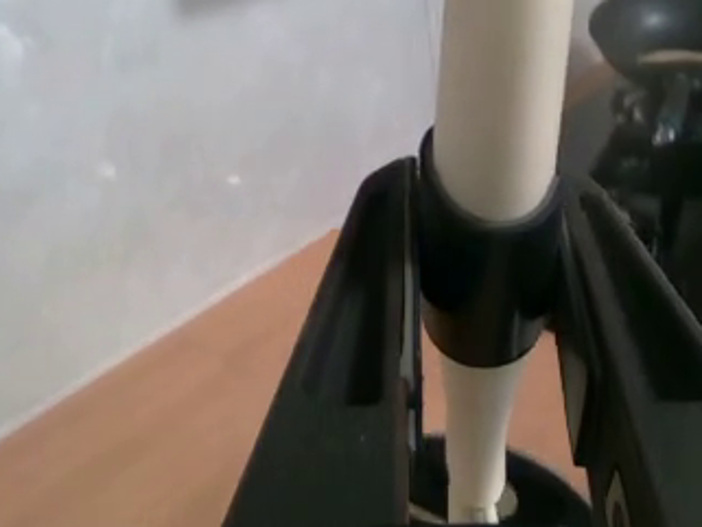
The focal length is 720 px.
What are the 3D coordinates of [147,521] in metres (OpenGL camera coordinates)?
(-0.145, -0.186, -0.540)

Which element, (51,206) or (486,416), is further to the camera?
(51,206)

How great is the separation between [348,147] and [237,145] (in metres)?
0.179

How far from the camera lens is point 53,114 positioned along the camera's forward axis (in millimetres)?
637

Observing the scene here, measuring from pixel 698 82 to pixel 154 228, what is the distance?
696mm

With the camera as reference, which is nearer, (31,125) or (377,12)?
(31,125)

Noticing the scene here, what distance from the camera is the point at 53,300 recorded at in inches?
27.28

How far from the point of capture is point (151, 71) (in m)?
0.688

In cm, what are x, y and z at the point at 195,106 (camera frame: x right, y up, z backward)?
(-15.6, 16.3, -73.5)

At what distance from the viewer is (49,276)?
68.1 centimetres

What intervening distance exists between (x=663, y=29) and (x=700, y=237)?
49.2cm

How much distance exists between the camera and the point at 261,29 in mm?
762

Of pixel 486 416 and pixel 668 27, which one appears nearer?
pixel 486 416

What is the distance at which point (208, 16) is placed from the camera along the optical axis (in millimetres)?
713

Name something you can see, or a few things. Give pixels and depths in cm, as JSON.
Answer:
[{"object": "frying pan", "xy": [694, 29], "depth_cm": 105.2}]

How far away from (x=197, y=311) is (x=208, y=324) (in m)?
0.054

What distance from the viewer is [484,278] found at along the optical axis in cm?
10.2

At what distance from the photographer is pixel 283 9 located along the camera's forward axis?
77.4 centimetres
